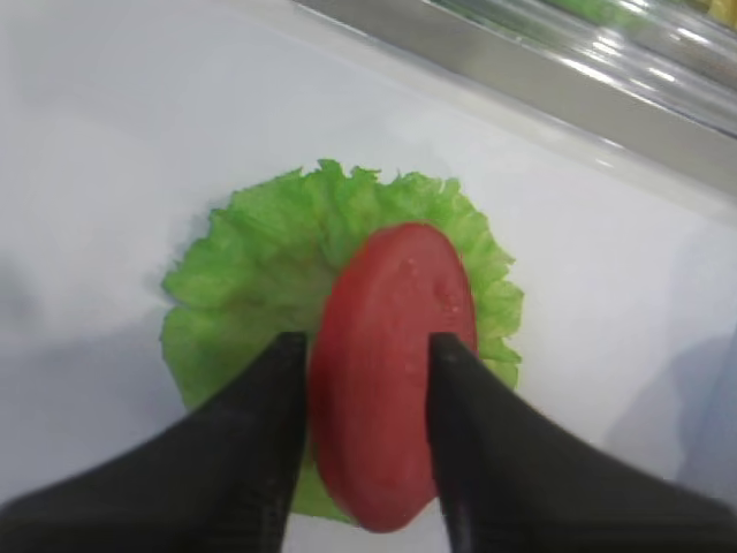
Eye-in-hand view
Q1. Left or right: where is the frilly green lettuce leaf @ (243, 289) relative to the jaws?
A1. Left, I think.

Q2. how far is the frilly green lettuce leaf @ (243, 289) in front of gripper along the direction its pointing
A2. About 2.5 inches.

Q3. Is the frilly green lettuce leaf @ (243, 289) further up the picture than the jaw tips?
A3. Yes.

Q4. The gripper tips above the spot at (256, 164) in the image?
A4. No.

